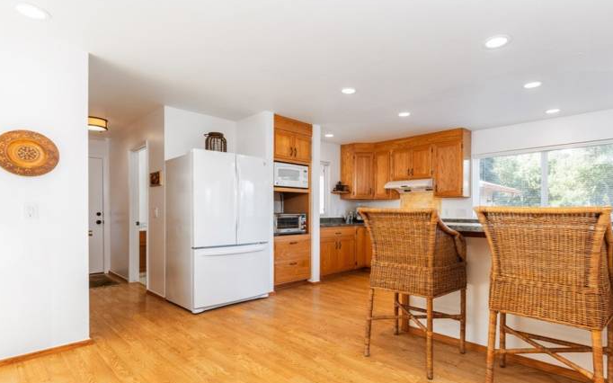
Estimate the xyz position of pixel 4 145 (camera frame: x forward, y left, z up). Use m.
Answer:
(2.37, 2.01, 0.31)

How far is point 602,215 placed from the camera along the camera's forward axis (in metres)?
1.30

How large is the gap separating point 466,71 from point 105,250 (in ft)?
19.4

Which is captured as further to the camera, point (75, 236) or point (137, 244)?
point (137, 244)

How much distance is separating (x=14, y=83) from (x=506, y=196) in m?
5.52

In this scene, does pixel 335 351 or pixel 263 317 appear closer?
pixel 335 351

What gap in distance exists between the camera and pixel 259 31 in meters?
2.34

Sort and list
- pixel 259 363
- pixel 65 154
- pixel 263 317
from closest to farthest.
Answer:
1. pixel 259 363
2. pixel 65 154
3. pixel 263 317

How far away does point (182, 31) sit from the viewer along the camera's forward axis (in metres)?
2.36

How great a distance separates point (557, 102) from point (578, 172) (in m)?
1.08

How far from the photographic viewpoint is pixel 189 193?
11.5ft

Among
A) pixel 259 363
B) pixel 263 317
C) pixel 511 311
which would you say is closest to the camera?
pixel 511 311

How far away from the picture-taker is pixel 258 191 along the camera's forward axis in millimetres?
3999

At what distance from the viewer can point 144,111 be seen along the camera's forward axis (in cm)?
427

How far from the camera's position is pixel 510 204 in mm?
4625

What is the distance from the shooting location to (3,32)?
2.43 m

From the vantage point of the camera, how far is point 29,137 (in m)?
2.46

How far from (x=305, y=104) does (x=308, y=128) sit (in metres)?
0.86

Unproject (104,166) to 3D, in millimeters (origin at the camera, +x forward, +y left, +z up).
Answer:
(5795, 3355, 402)

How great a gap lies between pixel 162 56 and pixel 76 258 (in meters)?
1.72

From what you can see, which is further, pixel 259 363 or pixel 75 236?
pixel 75 236

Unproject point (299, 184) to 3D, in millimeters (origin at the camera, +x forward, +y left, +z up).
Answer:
(4592, 79, 87)

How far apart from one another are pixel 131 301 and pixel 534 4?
454 centimetres
